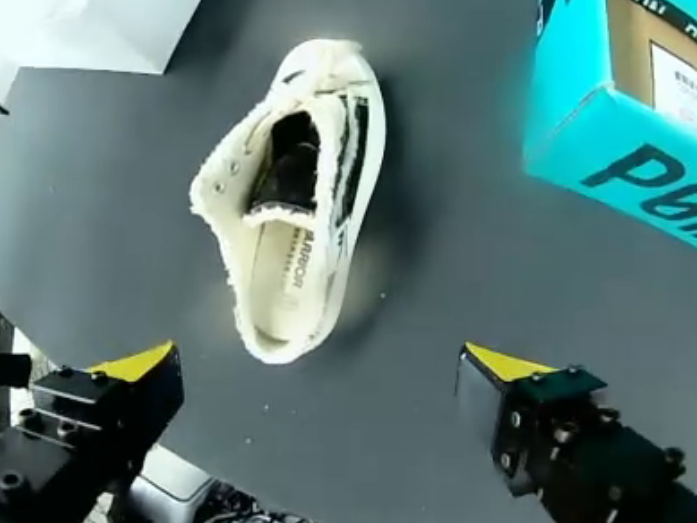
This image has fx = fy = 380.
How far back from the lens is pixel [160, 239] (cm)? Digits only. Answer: 33.9
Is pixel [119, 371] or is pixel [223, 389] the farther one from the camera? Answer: pixel [223, 389]
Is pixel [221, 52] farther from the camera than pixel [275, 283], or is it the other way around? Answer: pixel [221, 52]
